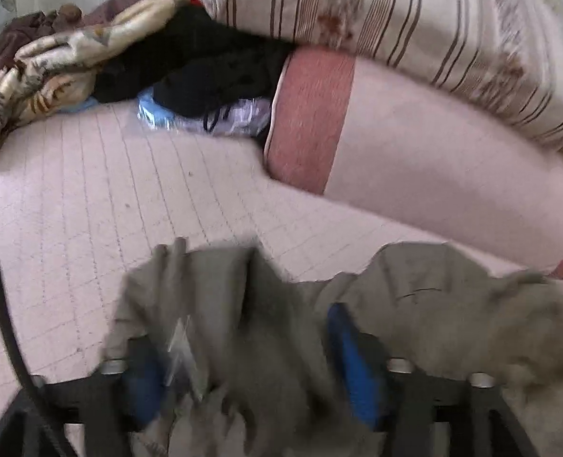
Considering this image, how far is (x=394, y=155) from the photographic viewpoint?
40.2 cm

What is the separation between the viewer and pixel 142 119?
1.413ft

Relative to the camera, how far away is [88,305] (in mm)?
242

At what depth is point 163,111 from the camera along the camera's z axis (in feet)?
1.41

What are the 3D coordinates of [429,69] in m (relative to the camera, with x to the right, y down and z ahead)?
(0.237, -0.248, 0.366)

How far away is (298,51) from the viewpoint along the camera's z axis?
424 mm

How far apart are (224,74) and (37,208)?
0.36m

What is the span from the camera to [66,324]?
0.22m

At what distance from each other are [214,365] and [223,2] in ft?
1.54

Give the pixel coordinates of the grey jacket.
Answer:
(259, 342)

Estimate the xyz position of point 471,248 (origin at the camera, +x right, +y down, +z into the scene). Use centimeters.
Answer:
(35.4, 3.5, 46.0)

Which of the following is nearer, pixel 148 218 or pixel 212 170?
pixel 148 218

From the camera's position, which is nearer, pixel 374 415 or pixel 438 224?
pixel 374 415

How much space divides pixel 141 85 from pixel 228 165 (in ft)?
0.82

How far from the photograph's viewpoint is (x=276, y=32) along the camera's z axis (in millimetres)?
399

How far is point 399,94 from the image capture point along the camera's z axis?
15.19 inches

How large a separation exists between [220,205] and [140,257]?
0.13 m

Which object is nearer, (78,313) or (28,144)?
(78,313)

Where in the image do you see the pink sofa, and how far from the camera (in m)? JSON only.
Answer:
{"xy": [93, 209], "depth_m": 0.316}

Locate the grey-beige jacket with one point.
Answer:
(288, 319)

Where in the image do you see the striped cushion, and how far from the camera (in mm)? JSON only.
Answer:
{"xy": [401, 0], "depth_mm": 294}
